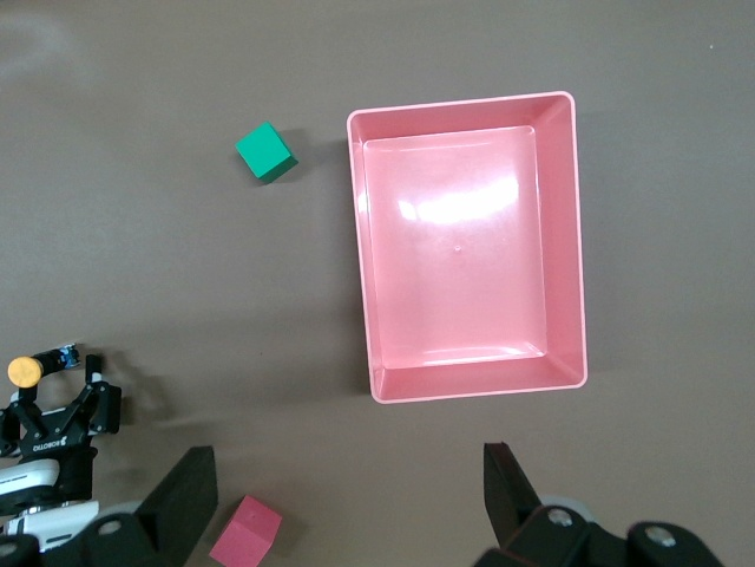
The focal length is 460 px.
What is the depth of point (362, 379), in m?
0.608
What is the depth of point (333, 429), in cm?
61.6
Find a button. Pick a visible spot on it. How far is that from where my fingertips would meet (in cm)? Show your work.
Where the fingertips would meet: at (350, 451), depth: about 16.4 cm
Button: at (24, 369), depth: about 49.8 cm
Ahead = object depth - fingertip depth = 49.8 - 16.4 = 33.4 cm
Right of the fingertips: about -38.2 cm
Down from the fingertips: about 3.2 cm
Distance = sqrt(ahead^2 + right^2 + down^2) = sqrt(33.4^2 + (-38.2)^2 + 3.2^2) = 50.8 cm
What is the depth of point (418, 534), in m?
0.630
